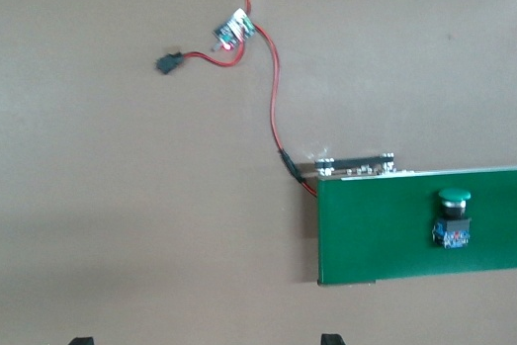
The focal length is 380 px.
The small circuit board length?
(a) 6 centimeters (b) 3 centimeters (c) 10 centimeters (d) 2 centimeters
a
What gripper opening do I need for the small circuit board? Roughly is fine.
3 centimeters
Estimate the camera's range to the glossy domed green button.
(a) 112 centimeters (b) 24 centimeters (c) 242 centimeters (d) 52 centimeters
d
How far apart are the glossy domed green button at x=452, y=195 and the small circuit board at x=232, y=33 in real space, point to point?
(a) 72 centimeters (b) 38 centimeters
b
